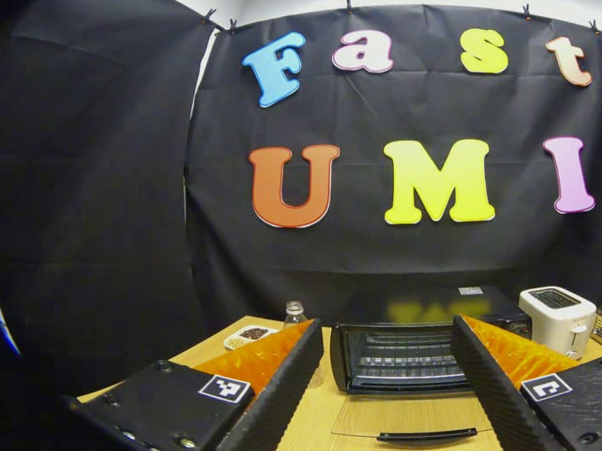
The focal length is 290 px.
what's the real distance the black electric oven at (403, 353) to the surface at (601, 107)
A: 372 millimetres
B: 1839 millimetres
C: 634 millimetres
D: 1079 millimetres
D
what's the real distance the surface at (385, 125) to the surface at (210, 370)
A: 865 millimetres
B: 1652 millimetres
A
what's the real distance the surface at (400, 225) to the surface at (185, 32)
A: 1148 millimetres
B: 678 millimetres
A
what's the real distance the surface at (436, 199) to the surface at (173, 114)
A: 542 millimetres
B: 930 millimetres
B
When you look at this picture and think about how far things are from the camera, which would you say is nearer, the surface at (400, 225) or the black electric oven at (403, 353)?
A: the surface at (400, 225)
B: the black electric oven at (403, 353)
B
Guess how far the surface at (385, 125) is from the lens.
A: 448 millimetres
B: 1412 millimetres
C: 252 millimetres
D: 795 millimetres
D
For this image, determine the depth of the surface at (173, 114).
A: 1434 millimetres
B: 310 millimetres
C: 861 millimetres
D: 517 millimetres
C
